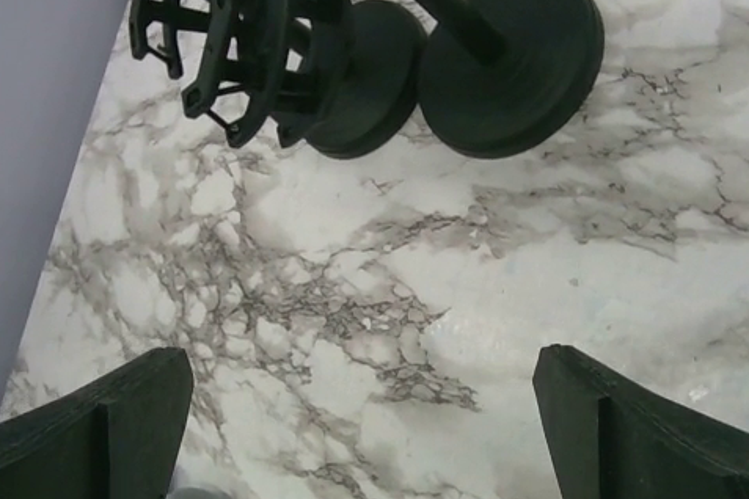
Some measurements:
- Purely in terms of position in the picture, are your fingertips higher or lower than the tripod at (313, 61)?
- The fingertips are lower in the picture.
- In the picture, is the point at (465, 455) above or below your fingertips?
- The point at (465, 455) appears below the fingertips in the picture.
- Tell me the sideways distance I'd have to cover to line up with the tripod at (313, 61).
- From here, 0.020 meters to the left.
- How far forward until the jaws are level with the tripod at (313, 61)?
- About 0.129 meters.
